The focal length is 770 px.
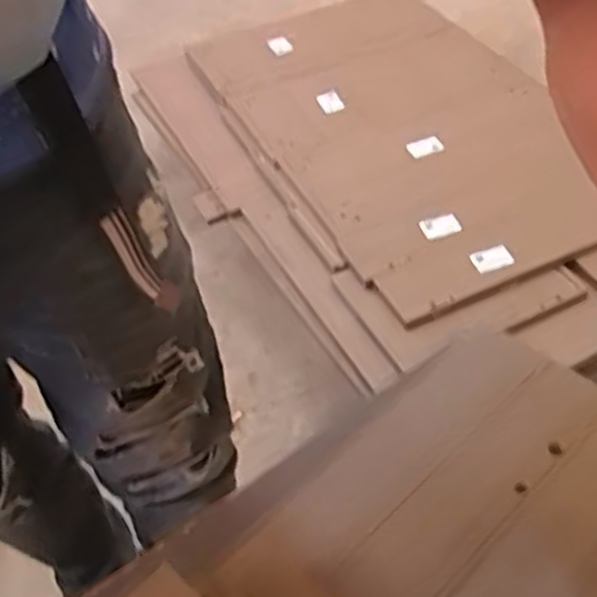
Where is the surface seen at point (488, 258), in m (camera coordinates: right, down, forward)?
(0.294, -0.061, 1.172)

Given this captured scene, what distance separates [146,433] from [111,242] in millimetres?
221

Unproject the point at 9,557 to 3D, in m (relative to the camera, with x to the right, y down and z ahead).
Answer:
(-0.416, 0.377, 1.148)

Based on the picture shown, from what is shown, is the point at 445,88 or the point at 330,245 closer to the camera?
the point at 330,245

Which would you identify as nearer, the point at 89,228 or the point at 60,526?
the point at 89,228

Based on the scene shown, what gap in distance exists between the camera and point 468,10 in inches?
87.32

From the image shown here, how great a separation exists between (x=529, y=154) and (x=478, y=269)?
31.3 centimetres

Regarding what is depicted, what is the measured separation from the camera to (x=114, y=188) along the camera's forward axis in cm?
57.4

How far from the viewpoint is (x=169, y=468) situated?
2.569 ft

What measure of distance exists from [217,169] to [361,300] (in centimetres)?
44.2

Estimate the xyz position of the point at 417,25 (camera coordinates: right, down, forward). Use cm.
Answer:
(27.2, -60.9, 175.9)

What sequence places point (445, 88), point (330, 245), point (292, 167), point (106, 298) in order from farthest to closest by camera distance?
point (445, 88) → point (292, 167) → point (330, 245) → point (106, 298)

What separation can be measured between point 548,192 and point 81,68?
0.91 meters

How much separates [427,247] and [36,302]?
718mm

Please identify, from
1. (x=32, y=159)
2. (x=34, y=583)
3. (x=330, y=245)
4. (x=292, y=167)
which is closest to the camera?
(x=32, y=159)

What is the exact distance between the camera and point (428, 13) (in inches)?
70.53

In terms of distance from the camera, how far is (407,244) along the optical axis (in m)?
1.22

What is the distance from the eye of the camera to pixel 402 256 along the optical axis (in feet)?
3.94

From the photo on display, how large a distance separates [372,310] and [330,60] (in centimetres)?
72.9

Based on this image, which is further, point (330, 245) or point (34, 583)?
point (330, 245)

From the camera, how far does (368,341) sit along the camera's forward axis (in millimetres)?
1123

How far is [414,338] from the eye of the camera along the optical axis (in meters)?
1.10

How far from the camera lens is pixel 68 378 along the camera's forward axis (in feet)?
2.28
